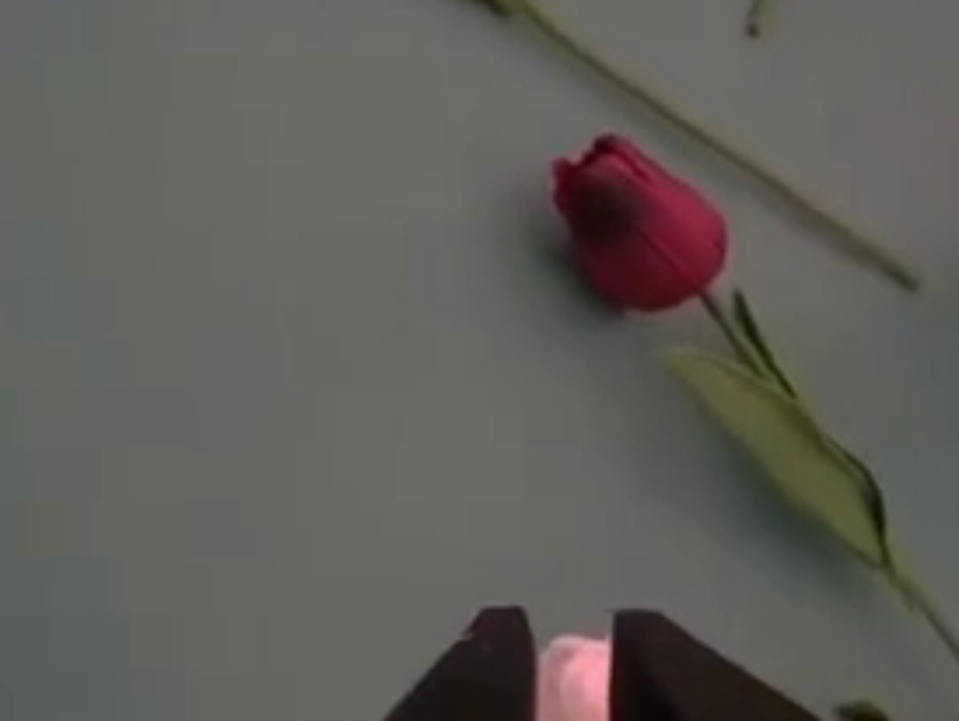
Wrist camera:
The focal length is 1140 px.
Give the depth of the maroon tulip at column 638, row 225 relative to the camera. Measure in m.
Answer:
0.268 meters
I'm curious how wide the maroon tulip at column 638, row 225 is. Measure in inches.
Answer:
1.4 inches
